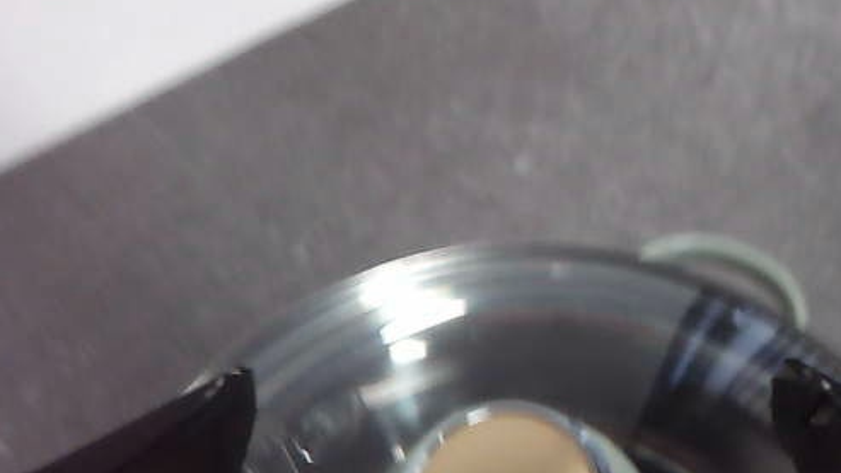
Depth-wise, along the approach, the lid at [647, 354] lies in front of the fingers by 0.131 m.
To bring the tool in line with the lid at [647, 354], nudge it right.
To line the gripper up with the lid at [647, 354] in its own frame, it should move 0.047 m right and 0.067 m down.
